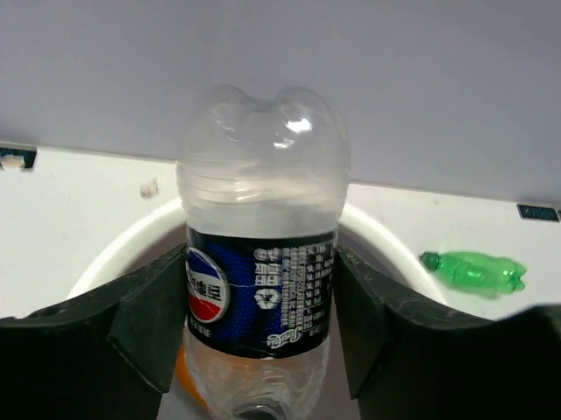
Give a pixel on the green bottle, and its distance along the optical axis in cm. If it isn't there, say "NOT_FOUND". Answer: <473, 269>, 55.3cm
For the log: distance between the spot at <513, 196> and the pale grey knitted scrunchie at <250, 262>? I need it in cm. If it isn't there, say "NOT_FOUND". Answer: NOT_FOUND
nearer the camera? the spot at <284, 286> or the spot at <79, 328> Answer: spot at <79, 328>
At which pixel can you see the white bin, and how far away, in cm? If it isn't there, say "NOT_FOUND". Answer: <106, 258>, 19.0cm
